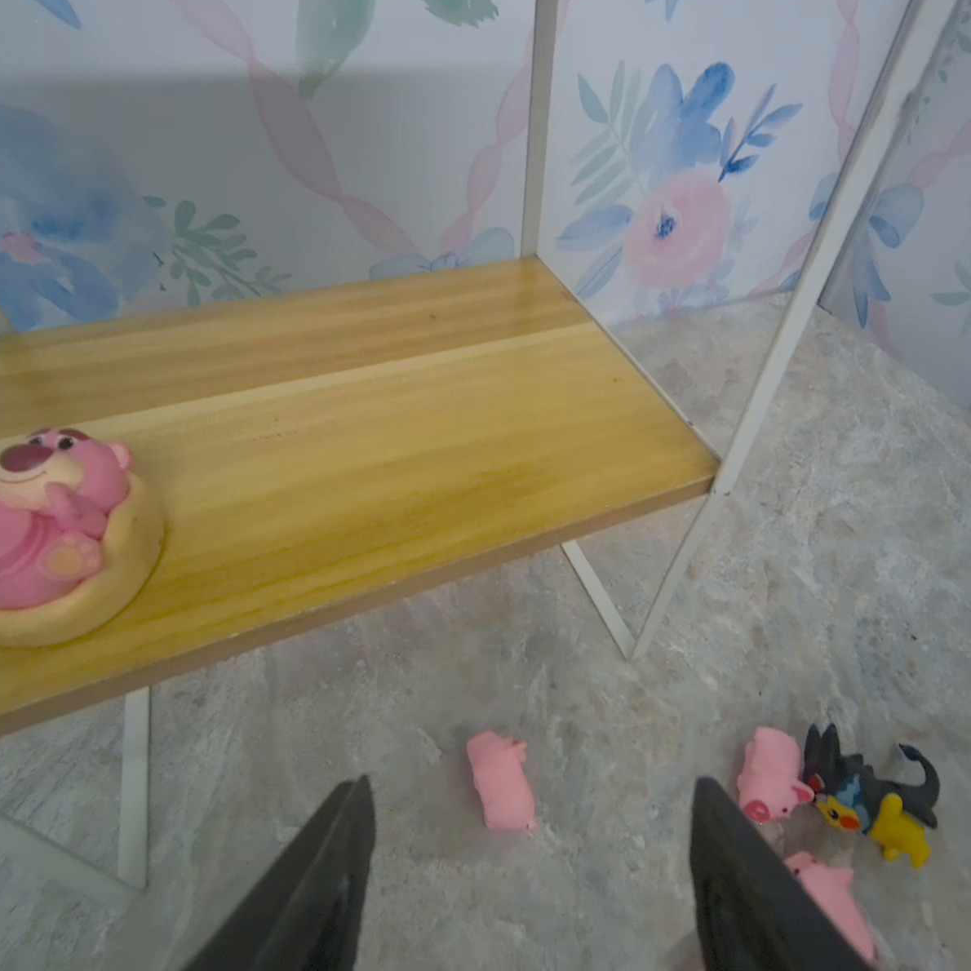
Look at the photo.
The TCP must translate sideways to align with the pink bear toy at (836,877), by 6 inches to the right.
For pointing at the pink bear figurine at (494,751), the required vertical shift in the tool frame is down.
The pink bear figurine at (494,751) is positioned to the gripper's left.
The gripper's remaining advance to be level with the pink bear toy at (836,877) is 4 inches.
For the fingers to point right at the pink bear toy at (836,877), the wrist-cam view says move down.
